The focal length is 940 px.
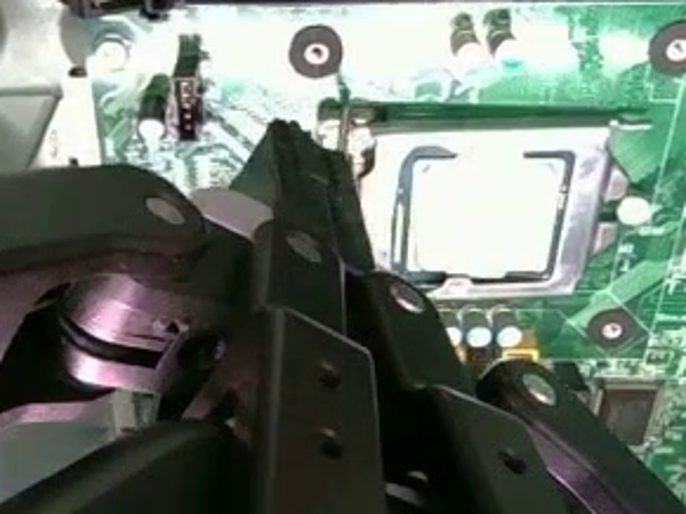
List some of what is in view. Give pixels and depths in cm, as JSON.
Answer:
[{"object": "cpu", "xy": [491, 211], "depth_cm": 21.7}]

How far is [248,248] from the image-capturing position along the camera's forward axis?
124mm

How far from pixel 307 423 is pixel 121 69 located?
0.135 metres

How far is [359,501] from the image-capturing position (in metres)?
0.079

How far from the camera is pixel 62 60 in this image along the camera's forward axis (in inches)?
8.12

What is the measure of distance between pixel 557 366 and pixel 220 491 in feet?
0.599

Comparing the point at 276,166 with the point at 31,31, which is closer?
the point at 276,166

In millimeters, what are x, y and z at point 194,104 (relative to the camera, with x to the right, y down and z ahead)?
(-32, -33, 198)

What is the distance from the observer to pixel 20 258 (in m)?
0.089

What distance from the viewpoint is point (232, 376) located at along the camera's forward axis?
9.6cm

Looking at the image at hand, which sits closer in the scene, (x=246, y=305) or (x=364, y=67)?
(x=246, y=305)

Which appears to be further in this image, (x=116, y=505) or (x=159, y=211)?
(x=159, y=211)

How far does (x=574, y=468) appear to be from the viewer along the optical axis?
0.378 ft

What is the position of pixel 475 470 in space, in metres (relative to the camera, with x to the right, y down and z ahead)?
(0.013, 0.021, 0.093)

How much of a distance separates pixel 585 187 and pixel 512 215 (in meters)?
0.017

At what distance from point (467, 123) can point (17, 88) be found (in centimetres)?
10.3

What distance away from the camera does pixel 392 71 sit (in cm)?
20.3

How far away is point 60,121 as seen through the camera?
20.9cm
